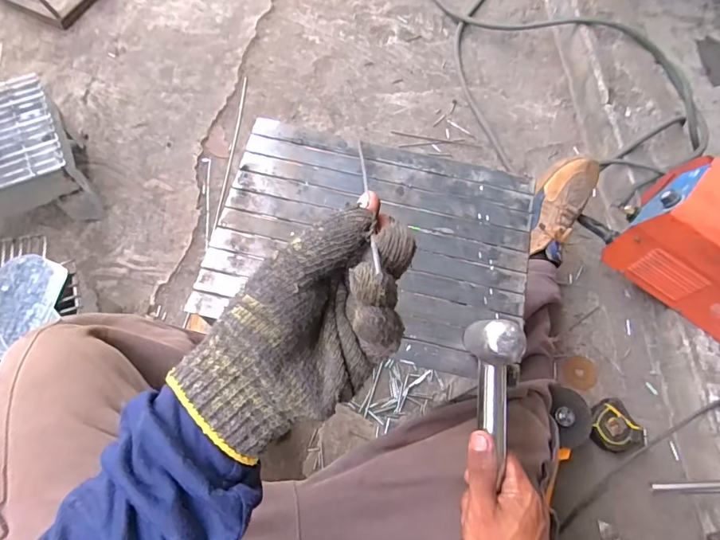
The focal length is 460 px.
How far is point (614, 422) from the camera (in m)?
0.780
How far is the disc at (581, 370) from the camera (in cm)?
87.0
